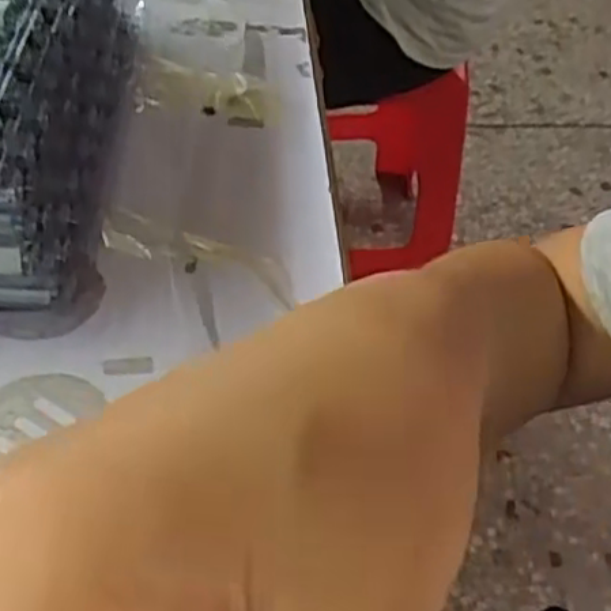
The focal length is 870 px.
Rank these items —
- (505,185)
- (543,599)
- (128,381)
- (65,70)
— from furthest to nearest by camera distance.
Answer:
(505,185) > (543,599) > (65,70) > (128,381)

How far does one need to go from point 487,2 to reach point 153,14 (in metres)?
0.497

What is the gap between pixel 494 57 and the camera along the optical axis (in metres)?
1.731

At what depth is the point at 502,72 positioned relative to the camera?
1703mm

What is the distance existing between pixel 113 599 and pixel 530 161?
1.575m

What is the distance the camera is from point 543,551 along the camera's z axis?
1114 millimetres

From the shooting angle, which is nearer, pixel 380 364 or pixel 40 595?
pixel 40 595

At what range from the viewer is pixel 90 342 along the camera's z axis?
363 mm

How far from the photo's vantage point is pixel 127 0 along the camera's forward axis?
50.0 centimetres

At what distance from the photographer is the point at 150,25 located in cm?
50.9

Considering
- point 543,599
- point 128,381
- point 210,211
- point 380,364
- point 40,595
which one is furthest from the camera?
point 543,599

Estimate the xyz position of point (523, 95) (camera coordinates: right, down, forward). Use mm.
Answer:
(413, -399, 1663)

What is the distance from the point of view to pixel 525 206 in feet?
4.943

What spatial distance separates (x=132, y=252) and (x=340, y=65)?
2.007 feet

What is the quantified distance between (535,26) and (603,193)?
48.3 cm

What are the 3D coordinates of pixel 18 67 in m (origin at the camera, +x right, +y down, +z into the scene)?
(-0.113, -0.094, 0.335)

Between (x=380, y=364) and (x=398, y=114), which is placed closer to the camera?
(x=380, y=364)

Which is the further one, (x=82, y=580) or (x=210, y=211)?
(x=210, y=211)

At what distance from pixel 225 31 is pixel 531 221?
1052 mm

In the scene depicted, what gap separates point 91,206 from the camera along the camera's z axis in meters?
0.410

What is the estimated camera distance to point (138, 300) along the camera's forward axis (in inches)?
14.91

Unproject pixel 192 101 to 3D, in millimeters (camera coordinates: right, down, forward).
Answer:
(-61, -110, 465)

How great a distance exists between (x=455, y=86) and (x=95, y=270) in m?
1.010
